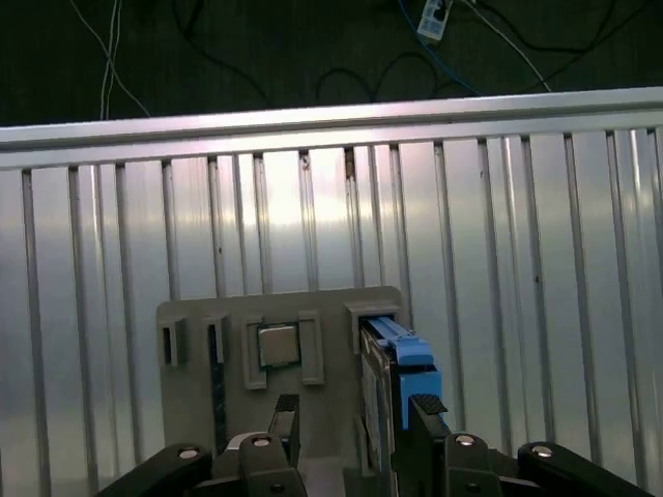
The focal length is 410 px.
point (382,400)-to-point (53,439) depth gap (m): 0.120
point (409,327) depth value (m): 0.360
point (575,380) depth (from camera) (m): 0.363
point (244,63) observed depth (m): 1.191
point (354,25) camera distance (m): 1.203
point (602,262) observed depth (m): 0.368
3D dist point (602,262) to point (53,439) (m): 0.505
